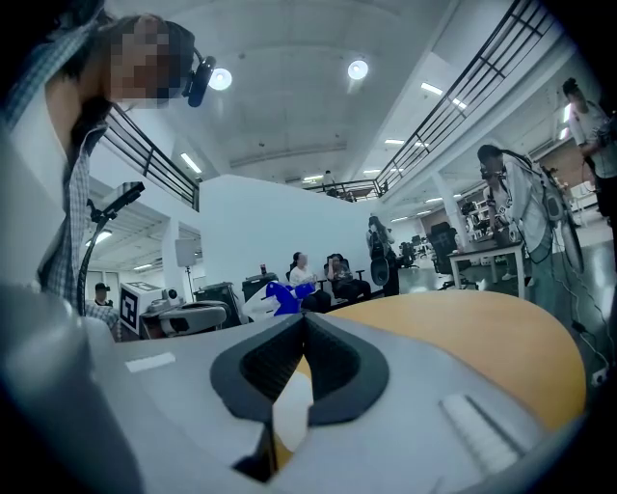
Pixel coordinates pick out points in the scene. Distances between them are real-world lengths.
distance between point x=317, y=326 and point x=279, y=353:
2.8 centimetres
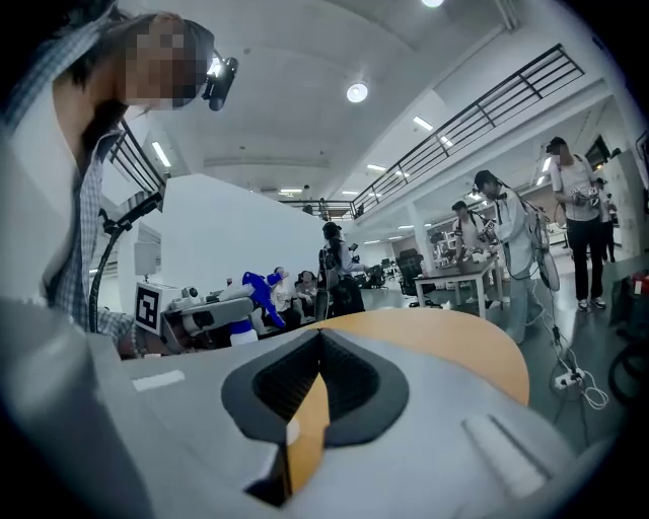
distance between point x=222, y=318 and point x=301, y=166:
409.5 centimetres
